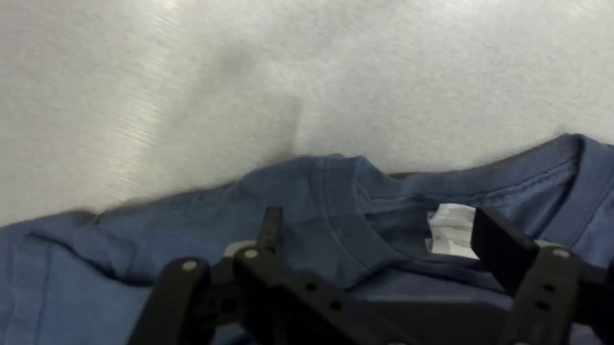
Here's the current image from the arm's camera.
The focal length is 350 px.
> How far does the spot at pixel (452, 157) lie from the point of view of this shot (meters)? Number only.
0.191
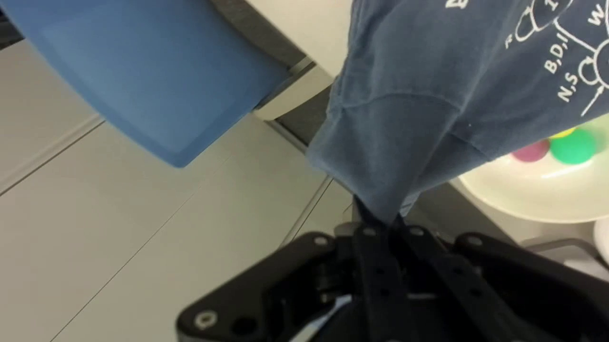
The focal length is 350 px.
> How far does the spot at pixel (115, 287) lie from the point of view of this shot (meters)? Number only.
1.212
